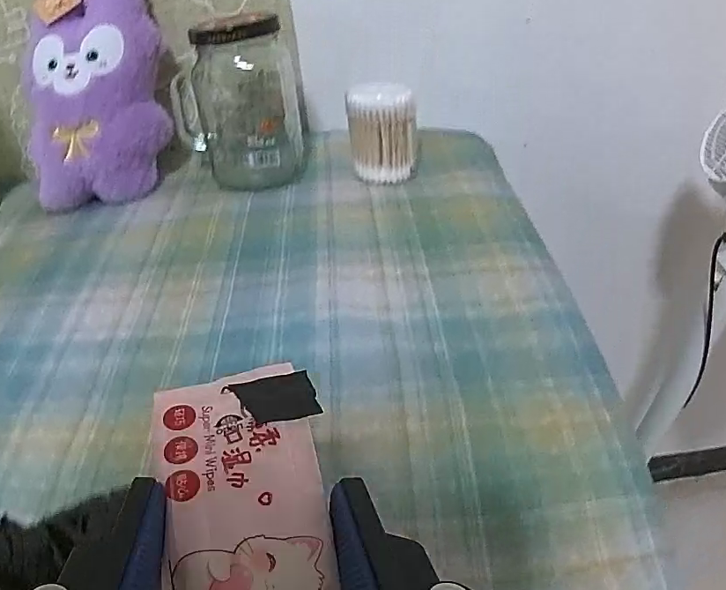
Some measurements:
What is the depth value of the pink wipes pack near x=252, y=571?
About 4.0 inches

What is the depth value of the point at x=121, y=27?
About 15.7 inches

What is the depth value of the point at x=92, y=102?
About 15.7 inches

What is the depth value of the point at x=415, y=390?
About 10.2 inches

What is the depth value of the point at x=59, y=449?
About 9.1 inches

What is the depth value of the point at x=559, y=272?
About 13.3 inches

